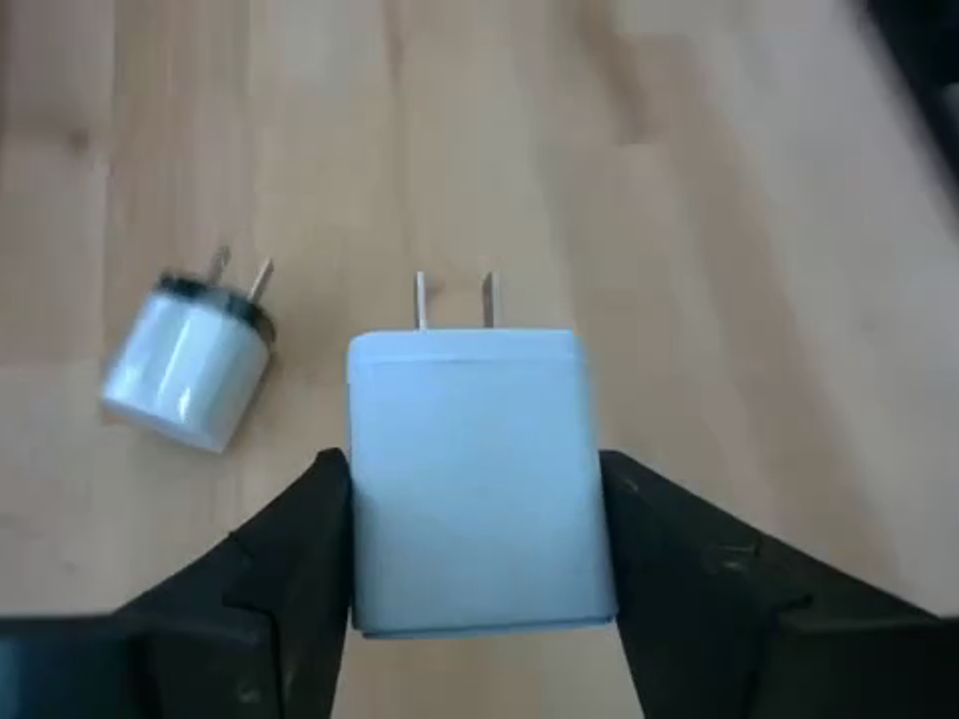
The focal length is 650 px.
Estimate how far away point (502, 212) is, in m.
0.199
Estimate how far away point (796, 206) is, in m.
0.208
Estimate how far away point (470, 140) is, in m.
0.208
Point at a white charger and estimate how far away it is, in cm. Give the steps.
Pixel: (482, 532)
Edge pixels: (478, 331), (485, 632)
Size in pixels = sqrt((485 - 478)**2 + (632 - 331)**2) = 301 px
True size ~ 4.2 cm
Distance = focal length * true size / size in pixels = 650 * 4.2 / 301 = 9.1 cm
